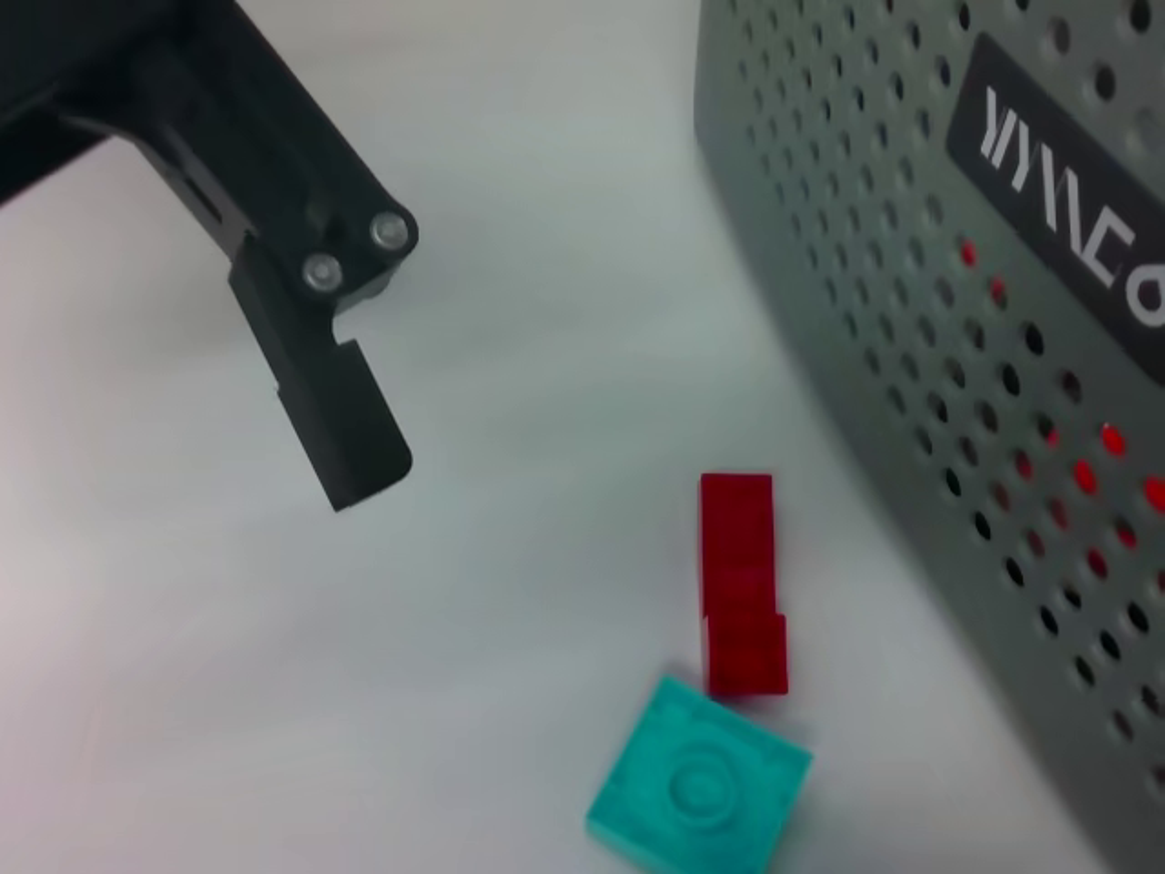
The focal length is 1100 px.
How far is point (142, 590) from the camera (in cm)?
23.4
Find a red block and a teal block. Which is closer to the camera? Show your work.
Red block: pixel (743, 583), depth ≈ 22.6 cm
Teal block: pixel (701, 800), depth ≈ 20.3 cm
Compare the depths: 20.3 < 22.6
Answer: teal block
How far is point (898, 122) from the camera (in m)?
0.192
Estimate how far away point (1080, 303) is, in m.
0.160
